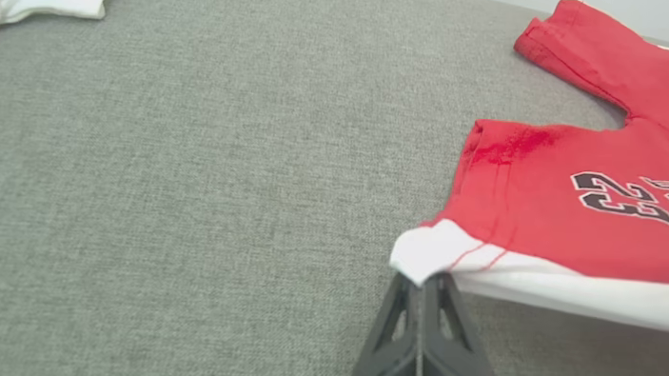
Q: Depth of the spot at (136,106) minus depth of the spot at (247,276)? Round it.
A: ~2 inches.
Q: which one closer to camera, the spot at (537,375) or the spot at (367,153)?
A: The spot at (537,375).
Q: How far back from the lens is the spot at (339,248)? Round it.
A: ~7 inches.
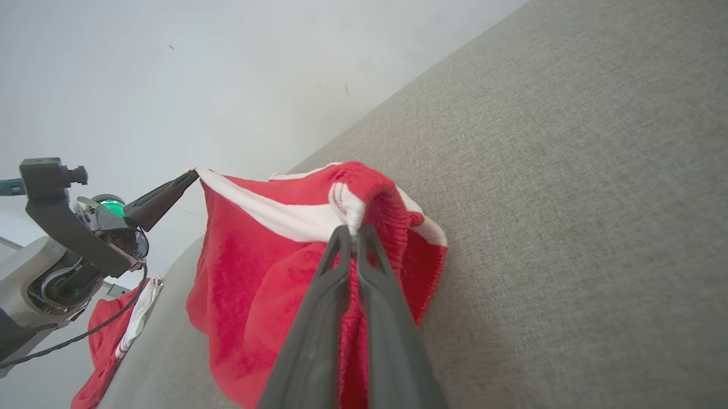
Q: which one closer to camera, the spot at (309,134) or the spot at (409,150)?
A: The spot at (409,150).
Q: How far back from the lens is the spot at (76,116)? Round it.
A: ~23 inches.
